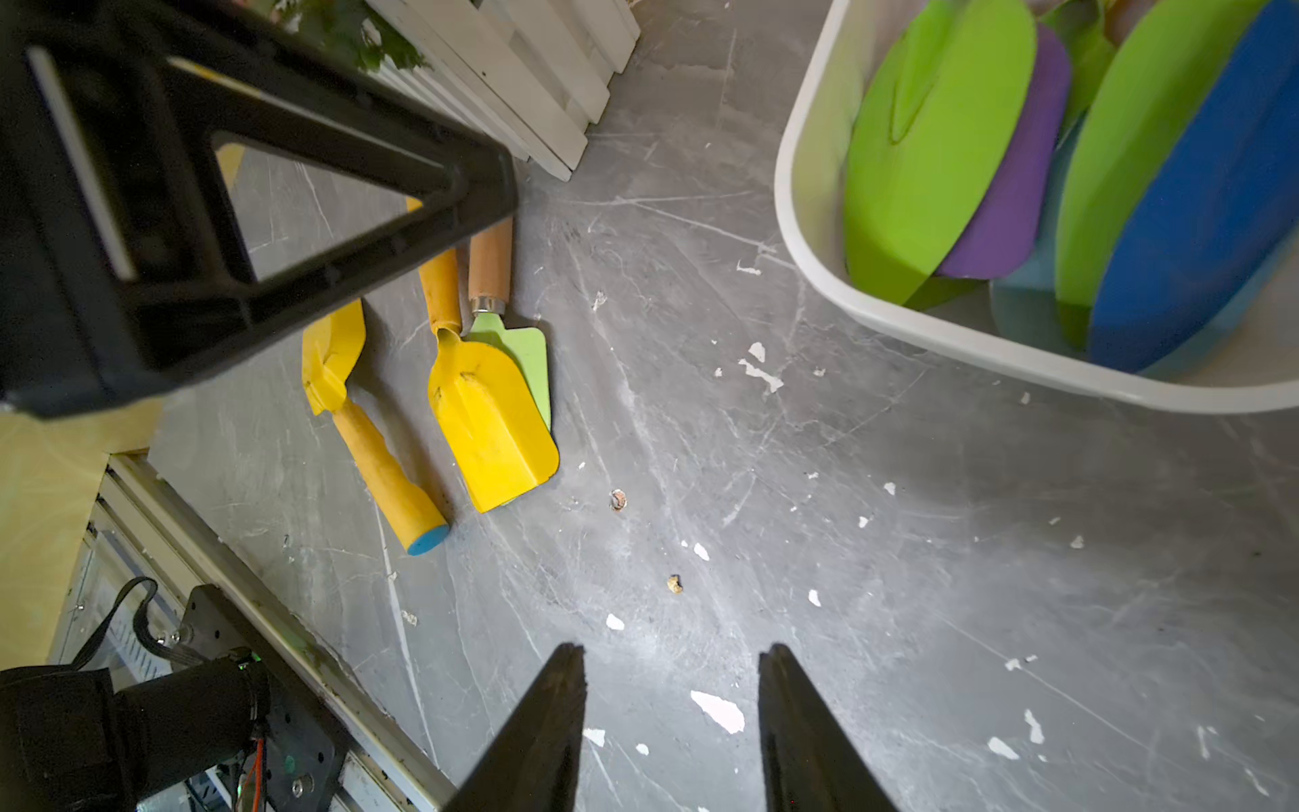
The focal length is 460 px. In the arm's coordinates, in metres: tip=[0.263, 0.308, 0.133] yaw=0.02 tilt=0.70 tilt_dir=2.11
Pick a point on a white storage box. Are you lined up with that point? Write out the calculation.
White storage box: pixel (906, 328)
Spot straight below the gripper: (770, 563)
Offset right in the image ≈ 0.055 m
Offset up in the image ≈ 0.079 m
Image right, in the arm's axes = (cos(yaw), sin(yaw)) = (cos(0.02), sin(0.02)) = (1.000, 0.020)
Image up, in the arm's axes = (-sin(yaw), cos(yaw)) = (-0.020, 1.000)
Move = offset right × image right + offset up × image up = 0.055 × (1.000, 0.020) + 0.079 × (-0.020, 1.000) = (0.053, 0.080) m
Goal = tip + move = (0.263, 0.308) + (0.053, 0.080) = (0.316, 0.388) m
Distance to move = √(0.053² + 0.080²) = 0.096 m
Lined up (within 0.02 m)? 0.096 ≥ 0.02, so no
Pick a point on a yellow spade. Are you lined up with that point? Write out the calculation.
Yellow spade: pixel (492, 421)
Spot straight below the gripper: (770, 563)
Offset right in the image ≈ -0.145 m
Offset up in the image ≈ 0.064 m
Image right, in the arm's axes = (cos(yaw), sin(yaw)) = (cos(0.02), sin(0.02)) = (1.000, 0.020)
Image up, in the arm's axes = (-sin(yaw), cos(yaw)) = (-0.020, 1.000)
Move = offset right × image right + offset up × image up = -0.145 × (1.000, 0.020) + 0.064 × (-0.020, 1.000) = (-0.146, 0.061) m
Goal = tip + move = (0.263, 0.308) + (-0.146, 0.061) = (0.117, 0.369) m
Distance to move = √((-0.146)² + 0.061²) = 0.158 m
Lined up (within 0.02 m)? 0.158 ≥ 0.02, so no
